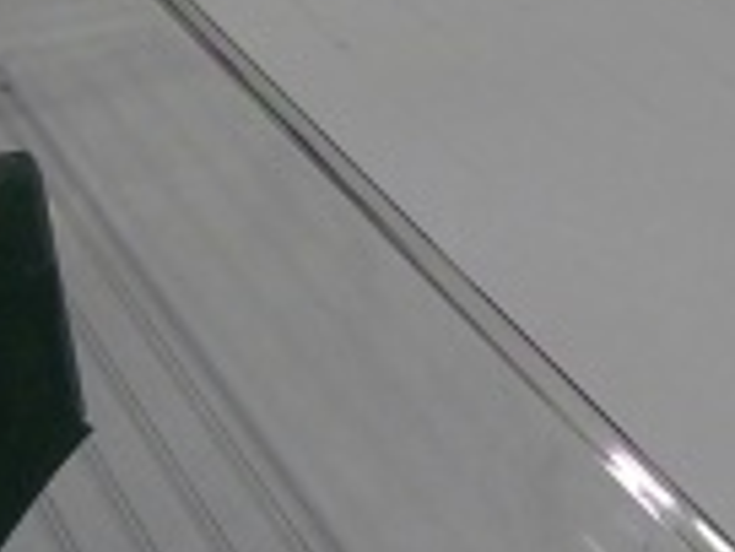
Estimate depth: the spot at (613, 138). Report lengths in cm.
29.8
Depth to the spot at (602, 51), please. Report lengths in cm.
33.3
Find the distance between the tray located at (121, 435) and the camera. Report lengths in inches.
8.6
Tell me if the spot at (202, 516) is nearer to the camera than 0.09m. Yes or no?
no
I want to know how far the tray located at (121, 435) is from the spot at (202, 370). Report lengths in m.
0.020
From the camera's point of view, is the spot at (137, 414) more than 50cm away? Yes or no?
no
